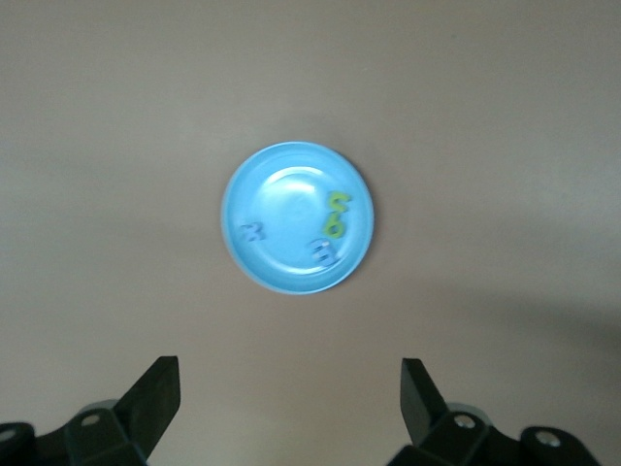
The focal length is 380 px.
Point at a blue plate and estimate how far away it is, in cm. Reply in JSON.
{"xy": [298, 208], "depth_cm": 50.7}
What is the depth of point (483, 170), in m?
0.459
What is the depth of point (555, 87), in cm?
43.2
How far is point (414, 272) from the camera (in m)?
0.494
